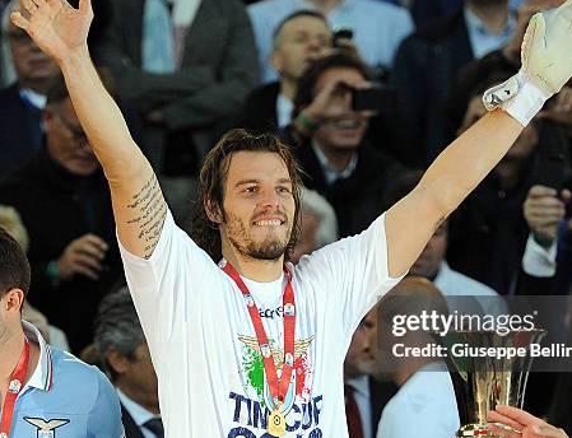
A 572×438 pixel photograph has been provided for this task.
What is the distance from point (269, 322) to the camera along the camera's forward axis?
9984 mm

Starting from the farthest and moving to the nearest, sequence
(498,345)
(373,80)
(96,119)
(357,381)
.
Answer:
1. (373,80)
2. (357,381)
3. (498,345)
4. (96,119)

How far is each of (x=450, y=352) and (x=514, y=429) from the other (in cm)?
188

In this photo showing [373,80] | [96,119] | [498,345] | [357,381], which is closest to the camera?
[96,119]

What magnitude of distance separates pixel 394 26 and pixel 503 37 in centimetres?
93

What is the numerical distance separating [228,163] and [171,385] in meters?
0.83

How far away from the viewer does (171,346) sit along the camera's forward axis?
984 centimetres

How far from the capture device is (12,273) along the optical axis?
33.2ft

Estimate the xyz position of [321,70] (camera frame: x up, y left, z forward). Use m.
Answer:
(0.70, -0.17, 16.08)

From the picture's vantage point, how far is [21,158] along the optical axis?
1646 centimetres

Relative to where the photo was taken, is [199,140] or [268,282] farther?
[199,140]

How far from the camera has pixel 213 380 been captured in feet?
32.1

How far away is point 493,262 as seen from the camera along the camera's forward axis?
15.3 meters

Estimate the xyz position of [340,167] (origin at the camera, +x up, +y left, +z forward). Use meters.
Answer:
(0.24, -0.26, 16.09)

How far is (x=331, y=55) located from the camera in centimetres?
1613

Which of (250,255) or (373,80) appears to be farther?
(373,80)

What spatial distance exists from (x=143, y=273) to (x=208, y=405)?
1.38 feet

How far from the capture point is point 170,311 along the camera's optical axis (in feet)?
32.2

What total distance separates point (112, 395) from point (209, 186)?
2.30 feet

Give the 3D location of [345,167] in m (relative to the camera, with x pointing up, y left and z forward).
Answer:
(0.24, -0.28, 16.09)

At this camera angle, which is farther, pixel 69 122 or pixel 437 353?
pixel 69 122

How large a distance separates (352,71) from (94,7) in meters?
1.85

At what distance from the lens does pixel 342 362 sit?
10263 millimetres
